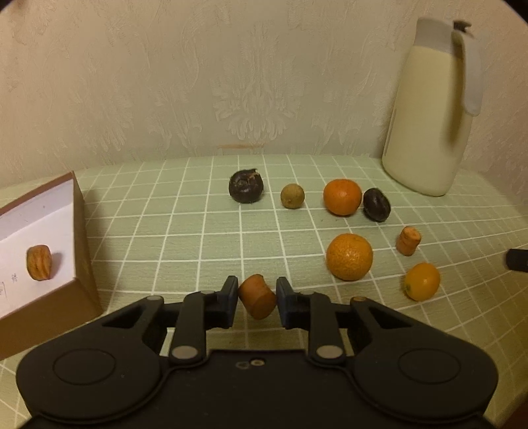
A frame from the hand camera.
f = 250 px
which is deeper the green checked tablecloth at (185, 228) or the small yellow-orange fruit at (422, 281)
the green checked tablecloth
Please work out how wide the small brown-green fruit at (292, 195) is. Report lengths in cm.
2.7 centimetres
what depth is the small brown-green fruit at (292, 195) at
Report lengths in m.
0.254 metres
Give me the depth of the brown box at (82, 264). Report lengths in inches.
6.3 inches
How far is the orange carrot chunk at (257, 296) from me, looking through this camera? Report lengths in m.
0.132 metres
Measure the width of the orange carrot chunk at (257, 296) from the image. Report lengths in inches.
0.7 inches
